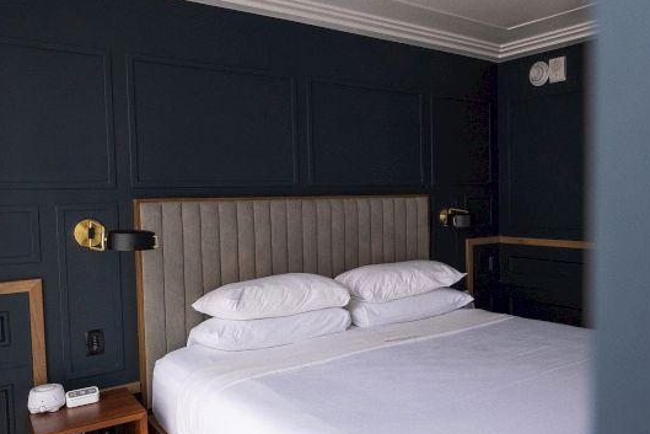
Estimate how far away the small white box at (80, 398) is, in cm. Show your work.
Edges: (65, 400), (100, 393)
True span ≈ 15.0 cm
Span in pixels = √((100 - 65)² + (400 - 393)²) = 36 px
Focal length ≈ 540 px
Depth = focal length × true span / span in pixels = 540 × 15.0 / 36 = 225.0 cm
